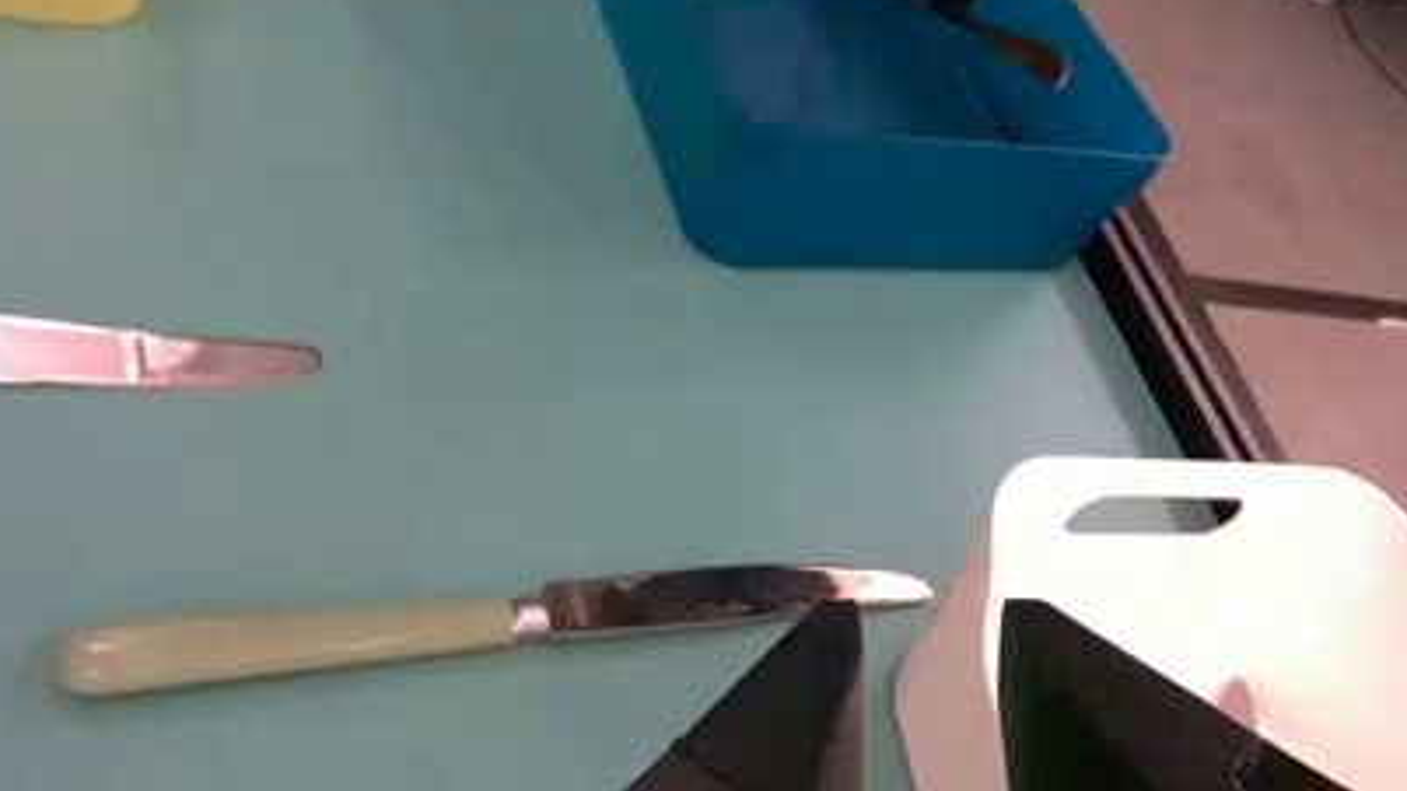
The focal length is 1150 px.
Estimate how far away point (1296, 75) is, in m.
2.806
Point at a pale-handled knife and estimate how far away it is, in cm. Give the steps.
Pixel: (491, 621)
Opposite edges: (57, 665), (895, 570)
Apparent size = sqrt((895 - 57)^2 + (665 - 570)^2) = 843 px
Actual size: about 21.0 cm
Distance from the camera = focal length * actual size / apparent size = 1150 * 21.0 / 843 = 28.6 cm
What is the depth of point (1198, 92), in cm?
255.0
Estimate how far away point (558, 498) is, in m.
0.319
